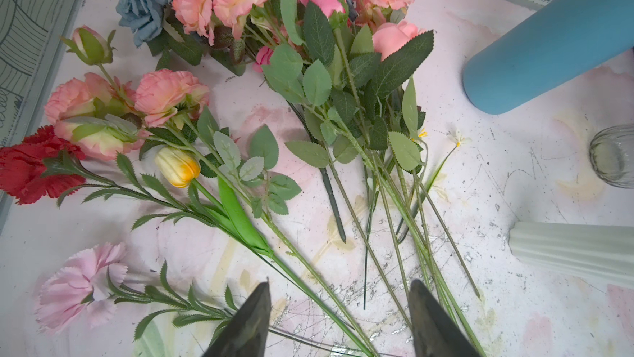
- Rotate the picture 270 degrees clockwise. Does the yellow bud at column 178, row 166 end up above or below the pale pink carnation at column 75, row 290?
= above
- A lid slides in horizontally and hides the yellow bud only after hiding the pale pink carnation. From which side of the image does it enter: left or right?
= left
